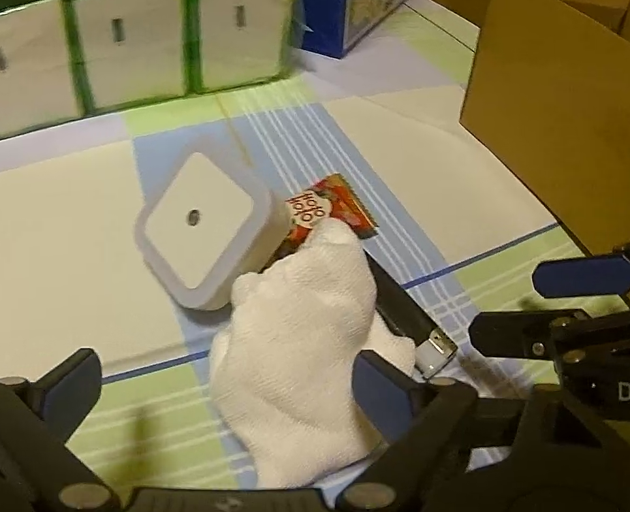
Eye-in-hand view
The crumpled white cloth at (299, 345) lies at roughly 17.3 cm from the camera.
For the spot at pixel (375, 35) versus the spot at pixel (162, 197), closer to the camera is the spot at pixel (162, 197).
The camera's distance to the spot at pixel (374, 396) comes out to 13.2 cm.
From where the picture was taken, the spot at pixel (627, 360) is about 11.8 cm away.
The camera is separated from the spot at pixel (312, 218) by 25.4 cm.
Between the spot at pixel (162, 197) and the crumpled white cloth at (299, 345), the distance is 10.3 cm.
